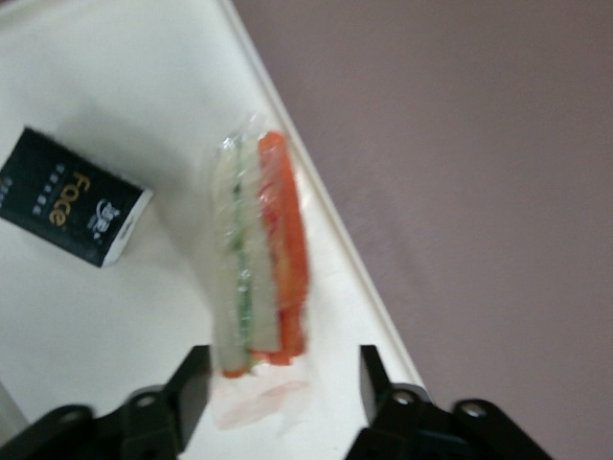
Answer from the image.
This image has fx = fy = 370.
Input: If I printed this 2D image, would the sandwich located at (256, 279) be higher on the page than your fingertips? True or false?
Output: true
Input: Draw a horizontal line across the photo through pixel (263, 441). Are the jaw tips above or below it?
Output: above
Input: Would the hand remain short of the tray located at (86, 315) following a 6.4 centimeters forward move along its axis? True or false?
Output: true
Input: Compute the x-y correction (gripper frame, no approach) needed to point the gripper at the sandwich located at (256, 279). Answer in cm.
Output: left 1.5, up 2.9
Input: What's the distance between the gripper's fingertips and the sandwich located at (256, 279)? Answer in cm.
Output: 3.7
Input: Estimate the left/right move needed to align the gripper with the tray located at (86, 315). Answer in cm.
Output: left 14.0
